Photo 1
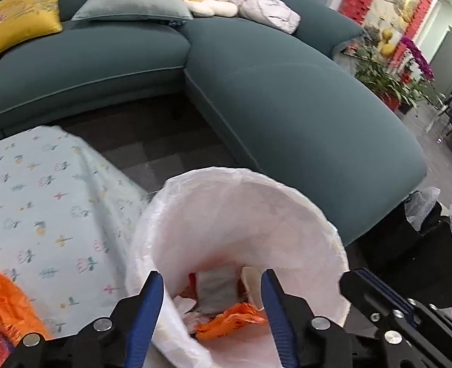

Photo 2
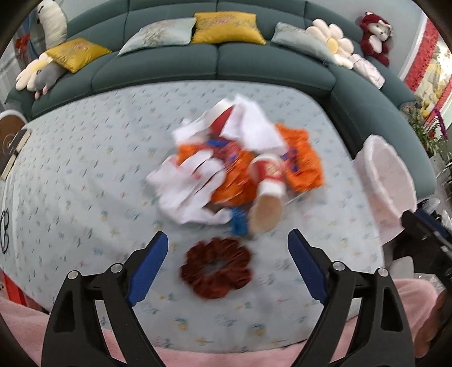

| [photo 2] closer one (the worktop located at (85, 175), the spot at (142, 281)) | The spot at (142, 281). |
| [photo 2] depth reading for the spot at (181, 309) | 6.7 inches. |
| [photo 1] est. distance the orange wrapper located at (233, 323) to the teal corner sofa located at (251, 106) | 19.1 inches. |
